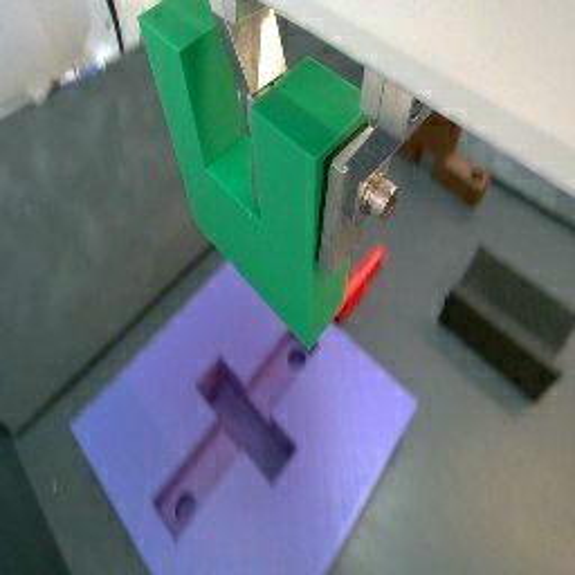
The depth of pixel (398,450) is 14 inches.
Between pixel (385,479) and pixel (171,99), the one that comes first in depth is pixel (171,99).
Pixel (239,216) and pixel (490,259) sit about 15 inches from each other.
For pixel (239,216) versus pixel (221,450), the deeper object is pixel (221,450).
